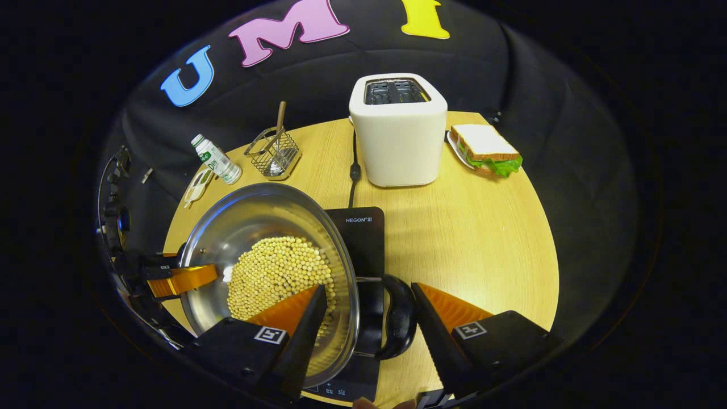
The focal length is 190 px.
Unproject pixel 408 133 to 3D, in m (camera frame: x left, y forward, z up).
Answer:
(-0.053, 0.196, 0.101)

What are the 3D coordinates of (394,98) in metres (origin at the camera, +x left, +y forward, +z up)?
(-0.041, 0.201, 0.168)

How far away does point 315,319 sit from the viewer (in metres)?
0.099

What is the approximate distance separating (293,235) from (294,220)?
2.6cm

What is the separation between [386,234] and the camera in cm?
27.0

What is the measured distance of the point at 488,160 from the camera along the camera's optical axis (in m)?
0.243

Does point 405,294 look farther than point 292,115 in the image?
No

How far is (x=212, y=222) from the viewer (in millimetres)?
186

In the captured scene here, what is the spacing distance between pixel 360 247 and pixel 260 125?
707 millimetres

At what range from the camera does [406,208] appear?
286mm

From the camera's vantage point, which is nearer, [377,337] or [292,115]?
[377,337]

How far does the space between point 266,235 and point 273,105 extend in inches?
23.62

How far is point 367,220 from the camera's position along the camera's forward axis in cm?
23.4

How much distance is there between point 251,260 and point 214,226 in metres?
0.078

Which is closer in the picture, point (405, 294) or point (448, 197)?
point (405, 294)

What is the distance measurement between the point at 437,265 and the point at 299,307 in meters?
0.190

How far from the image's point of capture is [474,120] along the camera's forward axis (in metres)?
0.378

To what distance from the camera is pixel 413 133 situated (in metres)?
0.194

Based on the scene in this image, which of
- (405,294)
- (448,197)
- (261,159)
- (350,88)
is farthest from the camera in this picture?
(350,88)

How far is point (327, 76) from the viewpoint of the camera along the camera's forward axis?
0.437 metres

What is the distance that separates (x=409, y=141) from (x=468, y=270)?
21.1 centimetres

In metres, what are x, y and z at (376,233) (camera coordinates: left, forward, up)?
(-0.015, 0.222, -0.034)

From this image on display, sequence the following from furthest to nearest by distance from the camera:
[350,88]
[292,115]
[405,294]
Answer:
[292,115] > [350,88] > [405,294]
